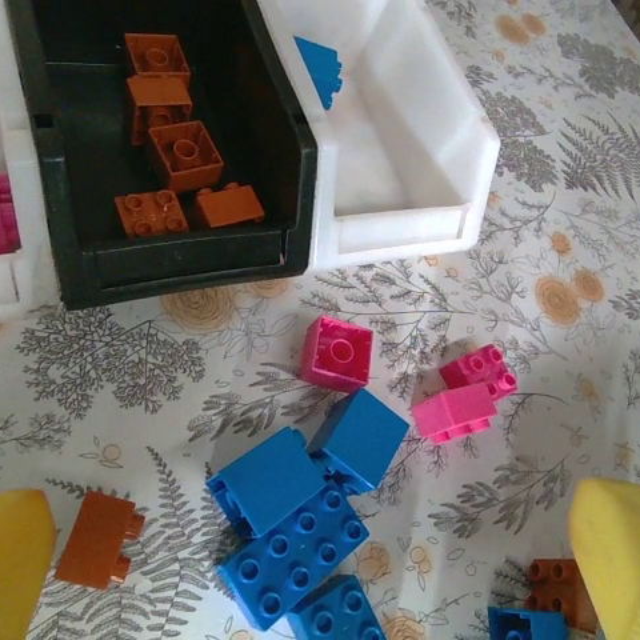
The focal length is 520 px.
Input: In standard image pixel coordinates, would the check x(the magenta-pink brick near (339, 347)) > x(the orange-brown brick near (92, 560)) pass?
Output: Yes.
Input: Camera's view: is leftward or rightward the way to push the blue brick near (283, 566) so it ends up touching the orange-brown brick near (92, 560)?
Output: Leftward.
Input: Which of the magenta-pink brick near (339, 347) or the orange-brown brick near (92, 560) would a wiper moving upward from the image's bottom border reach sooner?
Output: The orange-brown brick.
